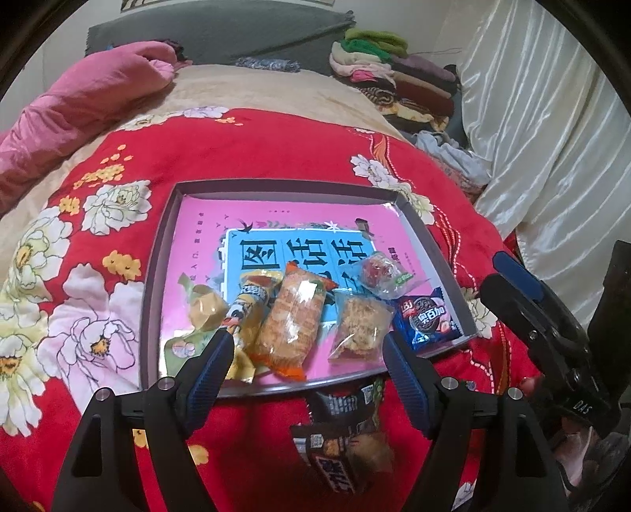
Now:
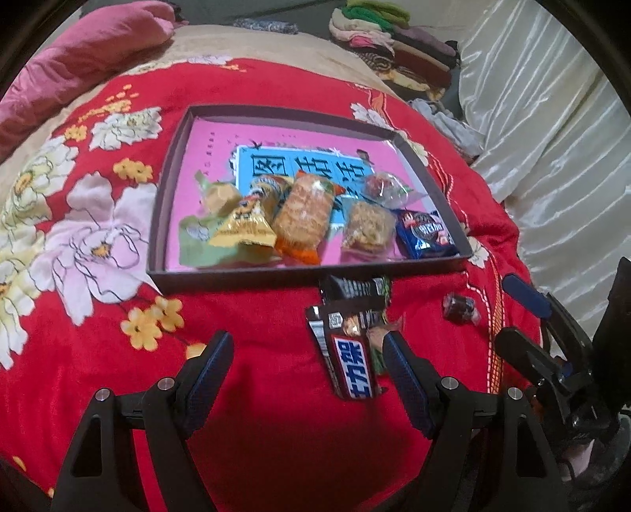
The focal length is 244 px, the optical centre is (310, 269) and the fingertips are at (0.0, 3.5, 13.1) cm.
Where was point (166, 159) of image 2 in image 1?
[151, 255]
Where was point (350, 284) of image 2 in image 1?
[335, 402]
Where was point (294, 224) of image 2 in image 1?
[279, 339]
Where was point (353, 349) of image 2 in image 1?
[333, 465]
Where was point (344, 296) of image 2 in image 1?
[328, 413]
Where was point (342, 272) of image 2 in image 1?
[328, 389]
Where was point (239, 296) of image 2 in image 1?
[228, 409]
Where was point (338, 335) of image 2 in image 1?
[318, 454]
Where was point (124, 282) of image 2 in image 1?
[122, 387]
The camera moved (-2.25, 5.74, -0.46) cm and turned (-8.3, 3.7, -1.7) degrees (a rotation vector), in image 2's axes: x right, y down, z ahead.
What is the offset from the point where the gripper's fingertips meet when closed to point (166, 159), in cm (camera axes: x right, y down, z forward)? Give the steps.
Same point in image 1: (151, 255)
Lens distortion: too large to triangulate
Estimated depth ≈ 16.8 cm
Right of the camera ≈ -12.5 cm
Down from the camera ≈ -9.6 cm
From the fingertips = (right, down, depth) - fingertips = (-12.5, -9.6, 16.8) - (0.0, 3.5, 13.1) = (-12.5, -13.1, 3.7) cm
Is that point where the fingertips would close? no
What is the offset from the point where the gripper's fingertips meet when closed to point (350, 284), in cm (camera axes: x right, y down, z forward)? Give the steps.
Same point in image 1: (335, 402)
Lens distortion: too large to triangulate
Estimated depth ≈ 16.5 cm
Right of the camera = (x - centre x) * depth / focal length = (350 - 310) * 16.5 / 244 = 2.7 cm
Down from the camera = (y - centre y) * depth / focal length = (284 - 269) * 16.5 / 244 = 1.0 cm
From the fingertips = (right, down, depth) - fingertips = (2.7, 1.0, 16.5) - (0.0, 3.5, 13.1) = (2.7, -2.5, 3.4) cm
Is that point where the fingertips would close? no
